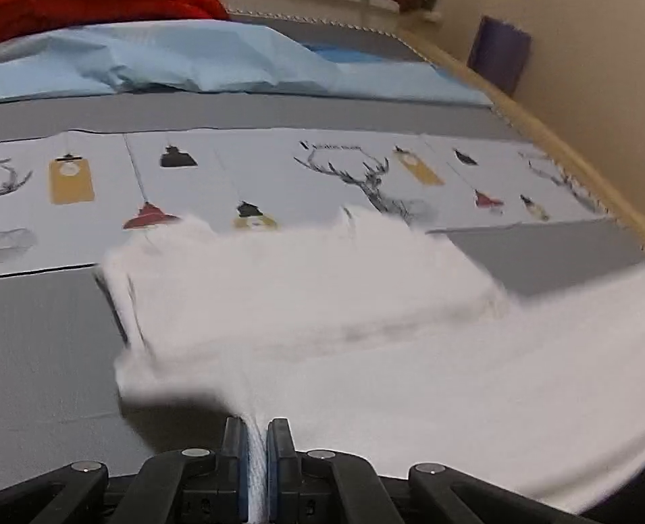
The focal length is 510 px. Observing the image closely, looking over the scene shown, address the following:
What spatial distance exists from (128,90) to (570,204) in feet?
3.234

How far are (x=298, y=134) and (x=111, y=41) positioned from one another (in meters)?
0.423

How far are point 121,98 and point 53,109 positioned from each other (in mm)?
135

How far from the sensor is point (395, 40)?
5.693ft

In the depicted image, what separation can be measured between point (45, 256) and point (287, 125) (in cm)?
54.7

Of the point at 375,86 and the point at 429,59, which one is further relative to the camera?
the point at 429,59

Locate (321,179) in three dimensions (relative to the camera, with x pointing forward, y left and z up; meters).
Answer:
(0.817, 0.001, 0.135)

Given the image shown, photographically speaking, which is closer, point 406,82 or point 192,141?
point 192,141

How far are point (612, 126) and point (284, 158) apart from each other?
49.79 inches

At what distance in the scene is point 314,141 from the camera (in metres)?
0.916

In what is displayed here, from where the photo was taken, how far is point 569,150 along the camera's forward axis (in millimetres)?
1248

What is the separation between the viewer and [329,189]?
2.618ft

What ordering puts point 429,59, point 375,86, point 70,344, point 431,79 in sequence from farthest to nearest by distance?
1. point 429,59
2. point 431,79
3. point 375,86
4. point 70,344

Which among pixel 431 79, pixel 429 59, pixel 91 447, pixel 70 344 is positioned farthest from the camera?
pixel 429 59

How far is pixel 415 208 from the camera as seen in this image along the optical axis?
830 mm

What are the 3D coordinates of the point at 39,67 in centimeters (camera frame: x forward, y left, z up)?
(83.4, 54.5, 40.3)

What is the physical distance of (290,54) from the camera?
3.469 ft

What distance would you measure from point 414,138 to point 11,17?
0.876 m

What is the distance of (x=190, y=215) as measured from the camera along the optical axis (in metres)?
0.653

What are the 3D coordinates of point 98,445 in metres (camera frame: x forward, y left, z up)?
(0.379, 0.190, -0.155)

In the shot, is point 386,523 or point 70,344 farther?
point 70,344

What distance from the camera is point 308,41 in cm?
140.9

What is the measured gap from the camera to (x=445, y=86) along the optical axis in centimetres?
140.2
